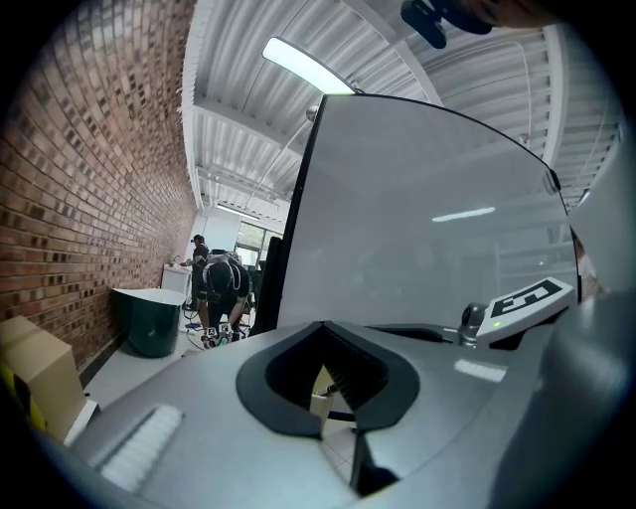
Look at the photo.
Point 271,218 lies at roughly 371.0 cm from the camera.
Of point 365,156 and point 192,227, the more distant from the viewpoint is point 192,227.
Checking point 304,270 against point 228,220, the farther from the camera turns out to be point 228,220.
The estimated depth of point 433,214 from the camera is 23.0 cm.
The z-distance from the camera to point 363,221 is 26.7 cm.
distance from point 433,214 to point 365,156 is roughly 19.4 cm
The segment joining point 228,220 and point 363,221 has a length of 394.2 cm.
